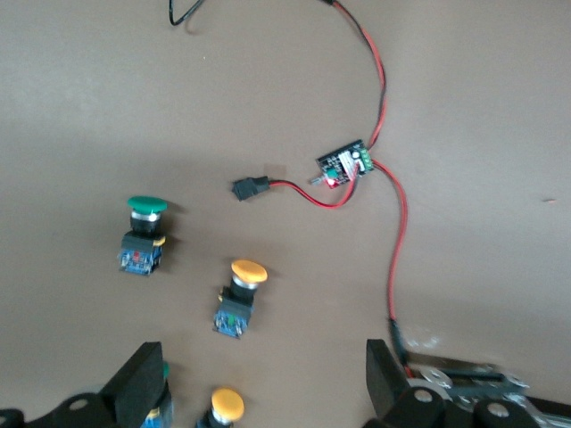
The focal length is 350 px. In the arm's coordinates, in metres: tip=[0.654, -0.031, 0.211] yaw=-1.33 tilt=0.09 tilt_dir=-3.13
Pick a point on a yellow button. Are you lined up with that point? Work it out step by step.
Yellow button: pixel (248, 271)
Going straight down, the gripper lands at: (283, 239)
Error right in the image ≈ -0.035 m
Error up in the image ≈ -0.026 m
Image right, in the arm's axes = (cos(yaw), sin(yaw)) = (cos(-1.33), sin(-1.33)) = (0.238, -0.971)
Image up, in the arm's axes = (-sin(yaw), cos(yaw)) = (0.971, 0.238)
Move = error right · image right + error up · image up = -0.035 · (0.238, -0.971) + (-0.026) · (0.971, 0.238) = (-0.034, 0.028) m
New position = tip + move = (0.654, -0.031) + (-0.034, 0.028) = (0.620, -0.003) m
Length of the move = √((-0.034)² + 0.028²) = 0.044 m
Lined up (within 0.02 m)? 0.044 ≥ 0.02, so no
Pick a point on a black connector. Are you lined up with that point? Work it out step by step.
Black connector: pixel (246, 187)
Going straight down, the gripper lands at: (283, 239)
Error right in the image ≈ -0.037 m
Error up in the image ≈ 0.059 m
Image right, in the arm's axes = (cos(yaw), sin(yaw)) = (cos(-1.33), sin(-1.33)) = (0.238, -0.971)
Image up, in the arm's axes = (-sin(yaw), cos(yaw)) = (0.971, 0.238)
Move = error right · image right + error up · image up = -0.037 · (0.238, -0.971) + 0.059 · (0.971, 0.238) = (0.048, 0.050) m
New position = tip + move = (0.654, -0.031) + (0.048, 0.050) = (0.702, 0.019) m
Length of the move = √(0.048² + 0.050²) = 0.069 m
Lined up (within 0.02 m)? 0.069 ≥ 0.02, so no
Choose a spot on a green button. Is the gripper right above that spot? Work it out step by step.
Green button: pixel (144, 204)
Going straight down, the gripper lands at: (283, 239)
Error right in the image ≈ -0.140 m
Error up in the image ≈ 0.044 m
Image right, in the arm's axes = (cos(yaw), sin(yaw)) = (cos(-1.33), sin(-1.33)) = (0.238, -0.971)
Image up, in the arm's axes = (-sin(yaw), cos(yaw)) = (0.971, 0.238)
Move = error right · image right + error up · image up = -0.140 · (0.238, -0.971) + 0.044 · (0.971, 0.238) = (0.009, 0.146) m
New position = tip + move = (0.654, -0.031) + (0.009, 0.146) = (0.663, 0.115) m
Length of the move = √(0.009² + 0.146²) = 0.146 m
Lined up (within 0.02 m)? 0.146 ≥ 0.02, so no
